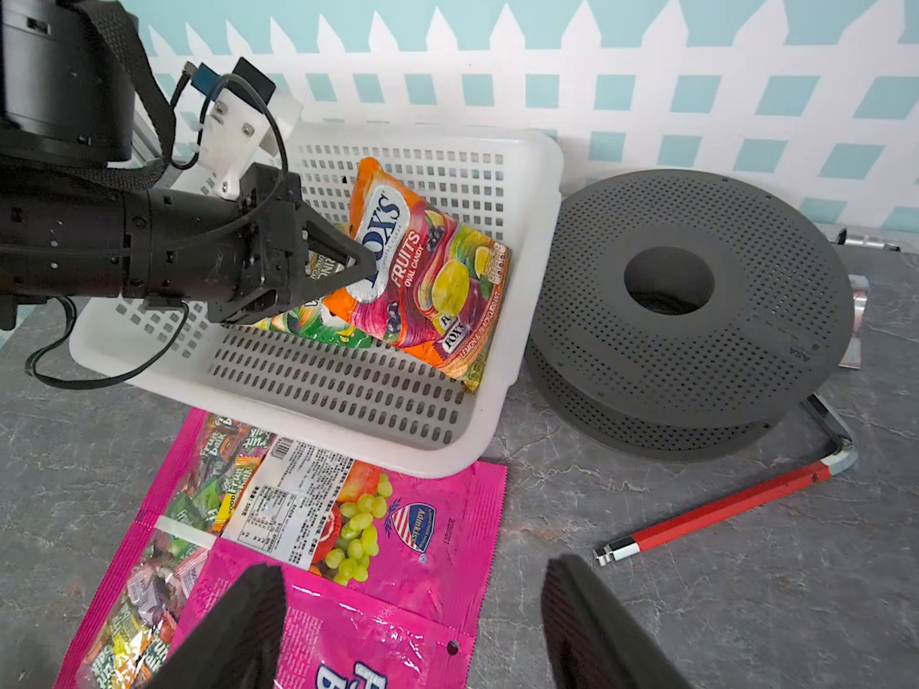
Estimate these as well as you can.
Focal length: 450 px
The correct sideways move for the gripper to avoid the grey perforated disc near (694, 316) is to the left.
The white perforated basket near (366, 404) lies, in relation to the grey perforated disc near (694, 316), on the left side of it in the image.
